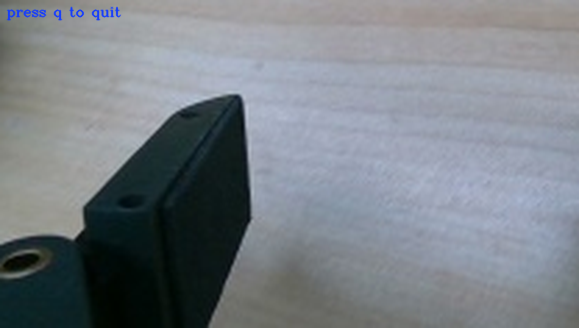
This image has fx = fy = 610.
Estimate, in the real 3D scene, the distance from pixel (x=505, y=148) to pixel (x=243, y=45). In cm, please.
6.5 centimetres
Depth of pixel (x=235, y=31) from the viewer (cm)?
14.6 centimetres
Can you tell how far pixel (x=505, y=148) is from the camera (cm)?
12.0 centimetres
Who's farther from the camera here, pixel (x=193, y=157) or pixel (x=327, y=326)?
Pixel (x=327, y=326)
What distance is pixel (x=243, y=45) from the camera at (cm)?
14.4 centimetres
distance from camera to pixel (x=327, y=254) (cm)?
11.8 centimetres
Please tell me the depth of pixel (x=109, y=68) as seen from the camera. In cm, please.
14.8 centimetres
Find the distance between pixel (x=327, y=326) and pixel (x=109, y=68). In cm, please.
7.9 centimetres
